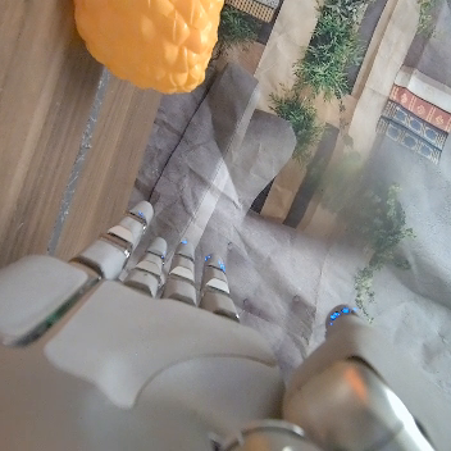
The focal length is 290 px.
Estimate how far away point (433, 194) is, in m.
0.550
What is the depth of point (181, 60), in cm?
18.2
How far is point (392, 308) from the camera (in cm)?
56.8
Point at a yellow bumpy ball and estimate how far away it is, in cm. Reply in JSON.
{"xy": [146, 28], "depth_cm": 16.9}
